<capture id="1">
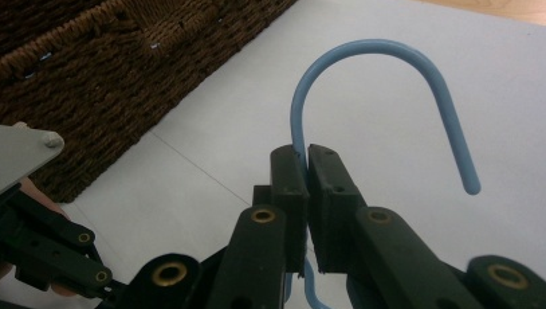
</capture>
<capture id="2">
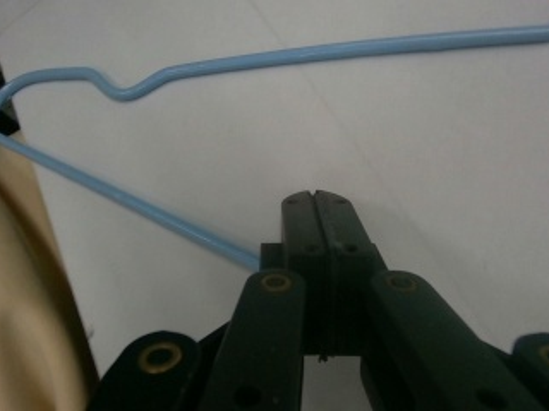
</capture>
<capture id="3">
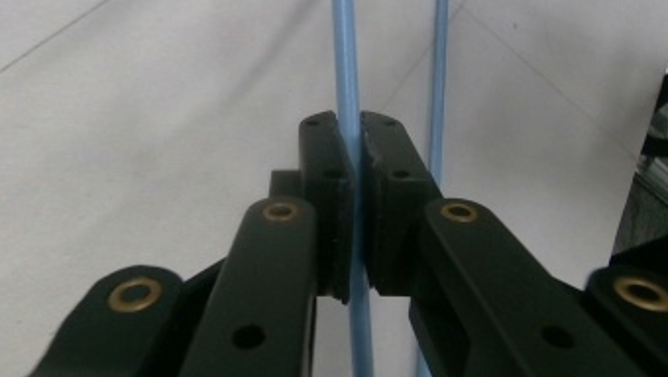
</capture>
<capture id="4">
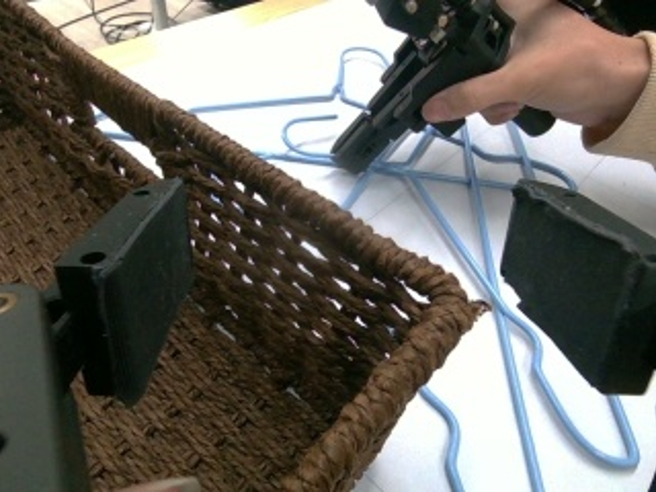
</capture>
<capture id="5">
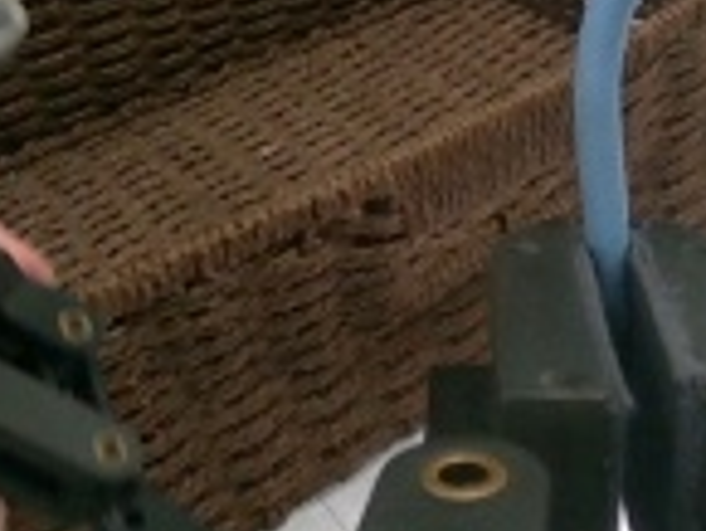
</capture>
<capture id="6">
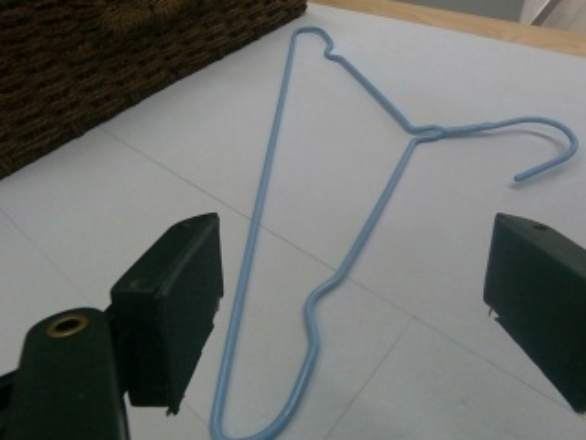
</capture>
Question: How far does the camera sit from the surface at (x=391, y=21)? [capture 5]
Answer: about 22.2 inches

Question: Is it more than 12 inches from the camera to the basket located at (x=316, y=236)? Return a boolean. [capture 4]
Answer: false

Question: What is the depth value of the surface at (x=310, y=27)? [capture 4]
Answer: about 20.7 inches

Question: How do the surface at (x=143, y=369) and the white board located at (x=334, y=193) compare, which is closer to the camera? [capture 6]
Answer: the surface at (x=143, y=369)

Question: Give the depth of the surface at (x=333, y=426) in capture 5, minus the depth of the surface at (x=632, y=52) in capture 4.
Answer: 3.1 inches

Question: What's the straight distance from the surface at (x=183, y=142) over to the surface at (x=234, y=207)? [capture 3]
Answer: about 1.0 inches

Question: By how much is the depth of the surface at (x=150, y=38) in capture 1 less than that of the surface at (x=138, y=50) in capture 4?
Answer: 9.5 inches

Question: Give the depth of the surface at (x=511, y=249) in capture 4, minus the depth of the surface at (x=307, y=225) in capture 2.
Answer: 0.9 inches

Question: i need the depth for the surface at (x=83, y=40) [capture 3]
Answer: about 5.0 inches

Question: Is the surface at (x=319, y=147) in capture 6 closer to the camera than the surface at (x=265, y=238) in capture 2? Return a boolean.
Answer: false

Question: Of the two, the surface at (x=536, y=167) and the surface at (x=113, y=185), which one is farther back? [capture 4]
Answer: the surface at (x=536, y=167)

